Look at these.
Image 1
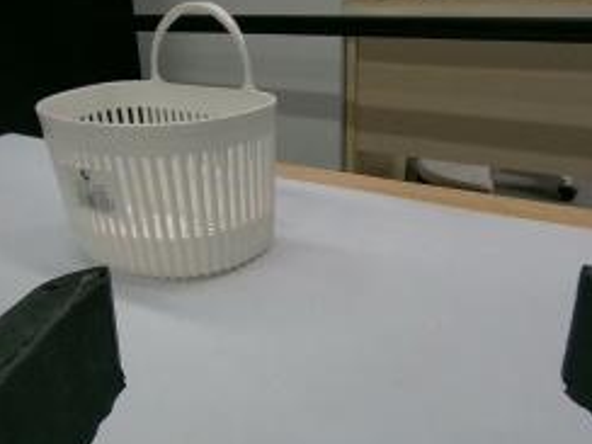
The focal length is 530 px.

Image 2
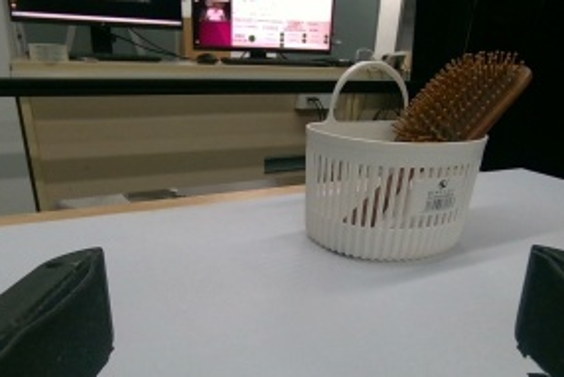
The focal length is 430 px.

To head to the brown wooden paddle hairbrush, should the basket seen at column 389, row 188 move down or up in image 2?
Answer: up
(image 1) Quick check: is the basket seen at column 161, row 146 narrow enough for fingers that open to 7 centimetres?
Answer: no
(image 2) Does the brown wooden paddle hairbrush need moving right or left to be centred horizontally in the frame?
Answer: left
